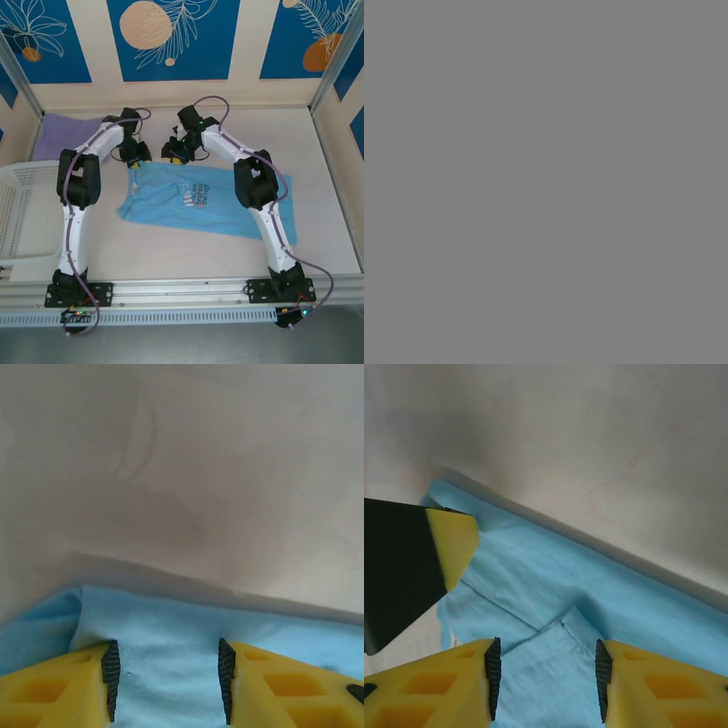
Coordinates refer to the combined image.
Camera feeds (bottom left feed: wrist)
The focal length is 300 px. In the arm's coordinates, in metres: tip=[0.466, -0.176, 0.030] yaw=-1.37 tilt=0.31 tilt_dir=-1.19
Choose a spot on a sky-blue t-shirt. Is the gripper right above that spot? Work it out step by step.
Sky-blue t-shirt: at (171, 622)
Going straight down, the gripper lands at: (167, 654)
Error right in the image ≈ 0.001 m
Error up in the image ≈ 0.013 m
Image right, in the arm's axes = (cos(yaw), sin(yaw)) = (cos(-1.37), sin(-1.37)) = (0.199, -0.980)
Image up, in the arm's axes = (-sin(yaw), cos(yaw)) = (0.980, 0.199)
Move = error right × image right + error up × image up = 0.001 × (0.199, -0.980) + 0.013 × (0.980, 0.199) = (0.013, 0.002) m
New position = tip + move = (0.466, -0.176) + (0.013, 0.002) = (0.479, -0.174) m
Distance to move = √(0.013² + 0.002²) = 0.013 m
Lined up (within 0.02 m)? 0.013 < 0.02, so yes
